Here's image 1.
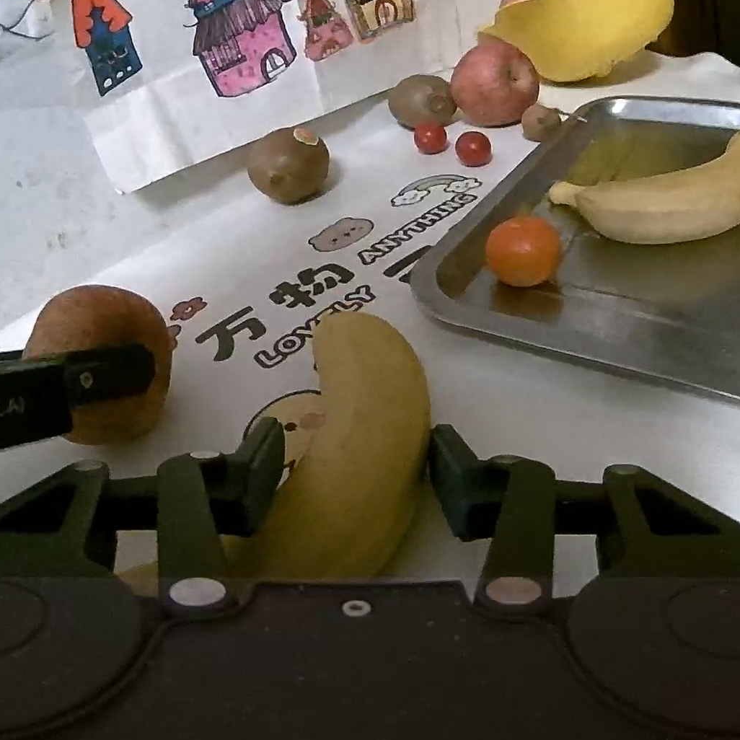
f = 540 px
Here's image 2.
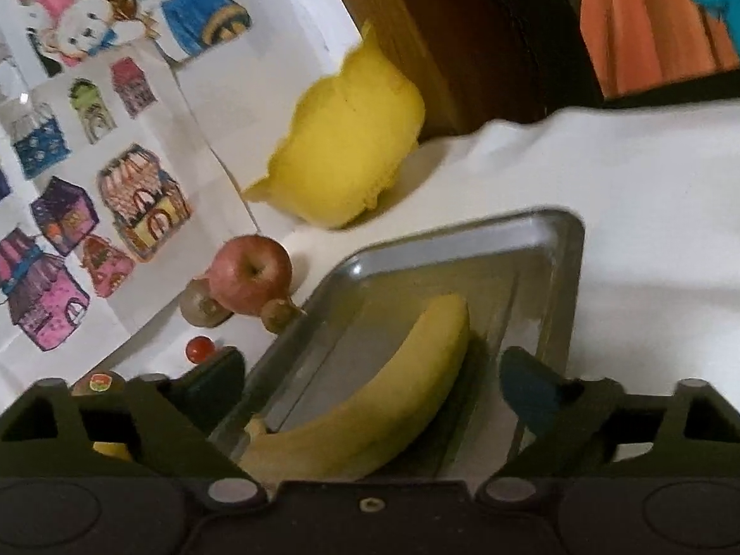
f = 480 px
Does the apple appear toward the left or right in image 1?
Right.
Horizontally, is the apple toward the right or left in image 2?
Left.
